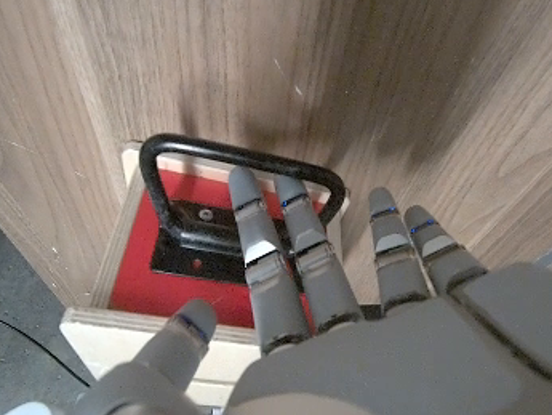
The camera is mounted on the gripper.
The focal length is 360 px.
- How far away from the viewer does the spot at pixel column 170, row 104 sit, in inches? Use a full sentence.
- Seen from the camera, the spot at pixel column 170, row 104 lies at a depth of 8.0 inches.
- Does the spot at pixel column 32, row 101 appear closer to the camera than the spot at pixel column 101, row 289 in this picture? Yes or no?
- No
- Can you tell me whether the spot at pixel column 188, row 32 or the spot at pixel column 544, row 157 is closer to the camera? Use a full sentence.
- The nearer to the camera, of the spot at pixel column 188, row 32 and the spot at pixel column 544, row 157, is the spot at pixel column 188, row 32.
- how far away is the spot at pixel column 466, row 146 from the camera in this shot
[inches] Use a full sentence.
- Looking through the camera, the spot at pixel column 466, row 146 is about 8.3 inches away.
